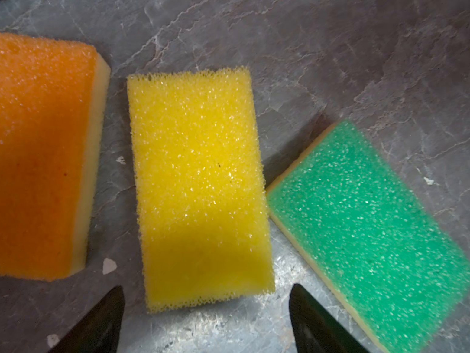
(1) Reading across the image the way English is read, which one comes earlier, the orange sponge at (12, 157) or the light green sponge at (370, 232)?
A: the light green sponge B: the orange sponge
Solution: B: the orange sponge
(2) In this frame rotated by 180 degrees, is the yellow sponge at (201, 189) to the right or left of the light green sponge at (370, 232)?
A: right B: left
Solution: A: right
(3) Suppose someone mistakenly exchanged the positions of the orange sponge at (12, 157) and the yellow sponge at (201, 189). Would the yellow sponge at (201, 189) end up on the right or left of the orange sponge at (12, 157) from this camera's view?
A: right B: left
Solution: B: left
